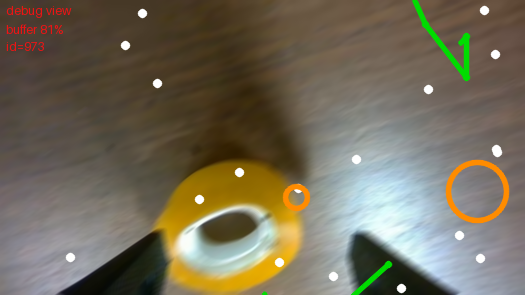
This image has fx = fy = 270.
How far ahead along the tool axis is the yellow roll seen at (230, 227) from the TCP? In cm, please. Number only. 2.4
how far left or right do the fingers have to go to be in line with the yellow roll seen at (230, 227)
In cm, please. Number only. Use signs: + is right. -1.4
